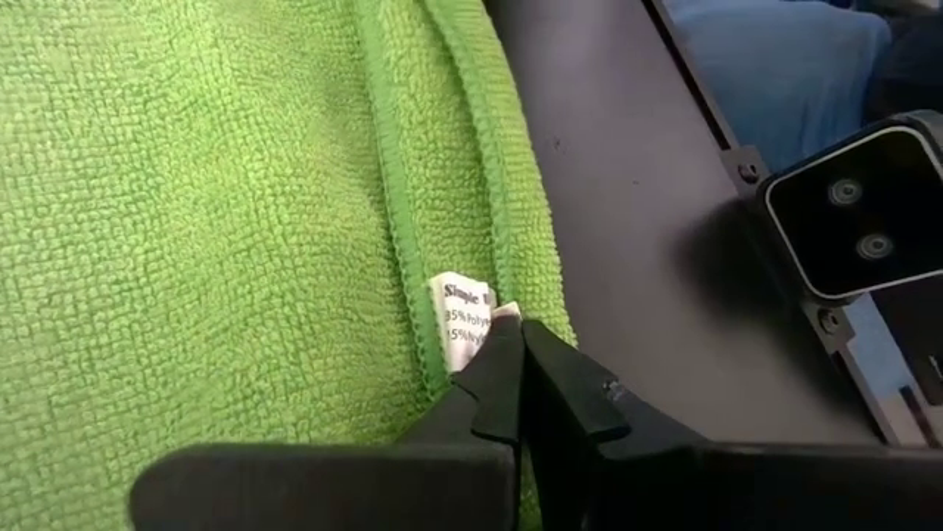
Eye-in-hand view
Looking at this frame, how far are the fingertips from the small white tag at [470, 328]? Report lengths in mm. Number only.
15
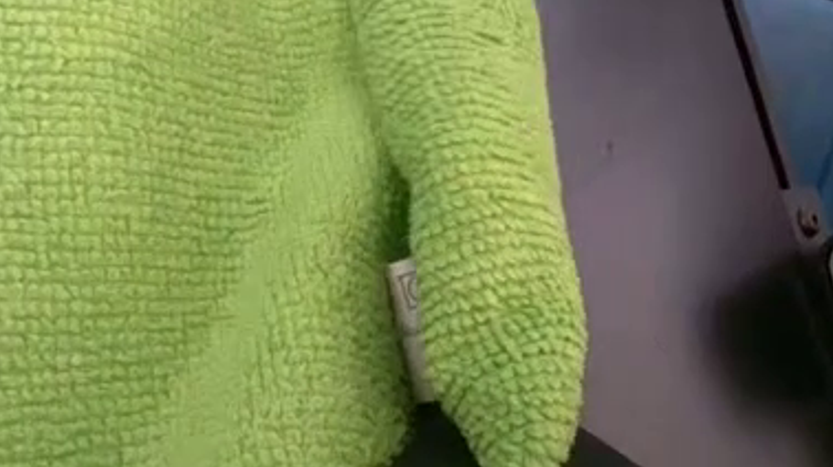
Looking at this frame, how far are the fingertips from the small white tag at [406, 320]? Report lengths in mm. Number only.
25
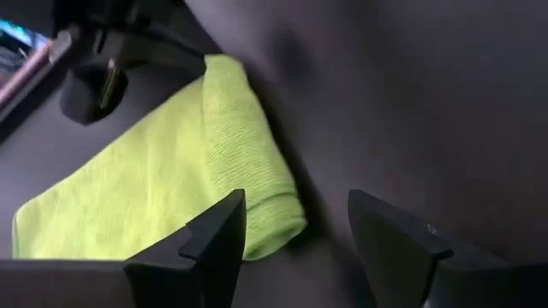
Looking at this frame, how far are the fingertips from the thick roll at [249, 162]? Report lengths in mm. Number only.
55
